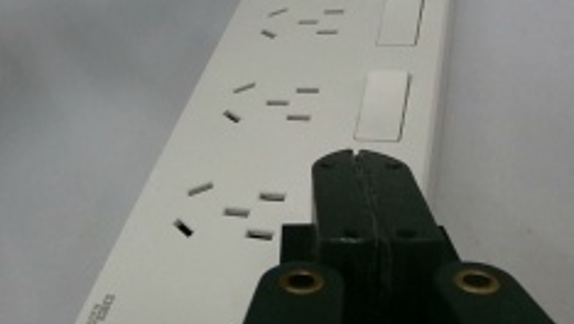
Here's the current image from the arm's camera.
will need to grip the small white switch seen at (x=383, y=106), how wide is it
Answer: The small white switch seen at (x=383, y=106): about 1.4 cm.
